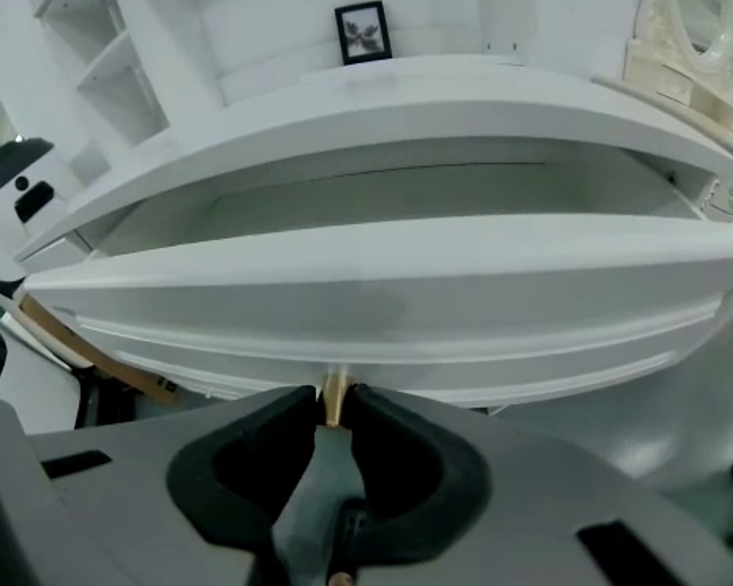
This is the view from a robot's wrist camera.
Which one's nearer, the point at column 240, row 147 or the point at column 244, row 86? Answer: The point at column 240, row 147 is in front.
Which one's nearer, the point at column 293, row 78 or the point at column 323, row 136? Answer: The point at column 323, row 136 is in front.
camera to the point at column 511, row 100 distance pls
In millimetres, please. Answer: Close to 73 millimetres.
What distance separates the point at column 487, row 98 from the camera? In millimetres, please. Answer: Close to 75 millimetres.
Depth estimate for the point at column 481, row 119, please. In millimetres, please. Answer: Approximately 80 millimetres.
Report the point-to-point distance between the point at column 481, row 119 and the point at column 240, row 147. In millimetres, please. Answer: Just about 104 millimetres.
